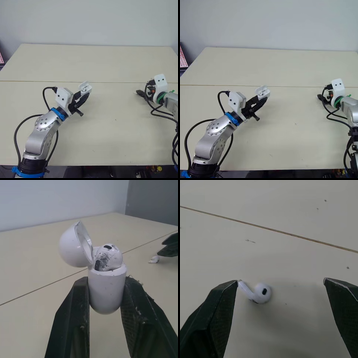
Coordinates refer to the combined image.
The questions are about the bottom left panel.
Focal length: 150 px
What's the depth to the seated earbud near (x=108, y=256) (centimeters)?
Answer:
The seated earbud near (x=108, y=256) sits about 7.1 cm away.
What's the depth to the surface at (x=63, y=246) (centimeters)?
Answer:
The surface at (x=63, y=246) sits about 6.9 cm away.
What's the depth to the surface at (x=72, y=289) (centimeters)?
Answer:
The surface at (x=72, y=289) sits about 7.5 cm away.
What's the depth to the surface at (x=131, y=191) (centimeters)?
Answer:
The surface at (x=131, y=191) sits about 85.1 cm away.
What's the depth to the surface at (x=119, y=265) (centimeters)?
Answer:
The surface at (x=119, y=265) sits about 7.2 cm away.
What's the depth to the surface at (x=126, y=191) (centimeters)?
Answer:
The surface at (x=126, y=191) sits about 86.8 cm away.
